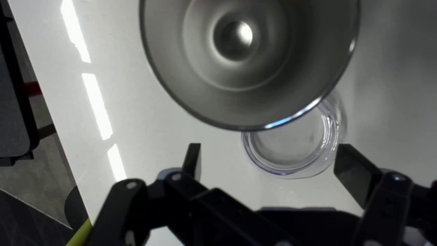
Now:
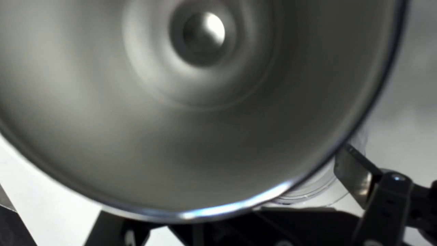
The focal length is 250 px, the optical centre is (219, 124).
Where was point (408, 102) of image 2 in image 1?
[388, 98]
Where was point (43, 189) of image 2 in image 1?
[94, 151]
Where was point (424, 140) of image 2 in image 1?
[401, 131]
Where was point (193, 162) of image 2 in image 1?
[235, 110]
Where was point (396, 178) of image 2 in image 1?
on the gripper
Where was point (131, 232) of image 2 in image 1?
on the gripper
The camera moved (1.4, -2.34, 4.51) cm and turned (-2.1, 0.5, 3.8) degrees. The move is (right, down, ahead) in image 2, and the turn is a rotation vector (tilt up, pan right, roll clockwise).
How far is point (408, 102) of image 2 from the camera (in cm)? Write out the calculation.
Match in image 1: (388, 98)
Lens distortion: small
Without the rotation = (388, 98) rotated by (2.1, -0.5, -3.8) degrees = (383, 78)
Shift in x = 383 - 408 = -25 px
Pixels from centre = 383 - 219 = 164 px
Depth = (focal length * move right - pixels from centre * move ahead) / shift = (250 * 1.4 - 164 * 4.51) / (-25) = (350 - 739.64) / (-25) = -389.64 / (-25) = 15.6 cm
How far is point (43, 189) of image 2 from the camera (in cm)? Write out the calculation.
Match in image 1: (94, 151)
Lens distortion: small
Without the rotation = (94, 151) rotated by (2.1, -0.5, -3.8) degrees = (94, 150)
Shift in x = 94 - 43 = 51 px
Pixels from centre = 94 - 219 = -125 px
Depth = (focal length * move right - pixels from centre * move ahead) / shift = (250 * 1.4 - (-125) * 4.51) / 51 = (350 - (-563.75)) / 51 = 913.75 / 51 = 17.9 cm
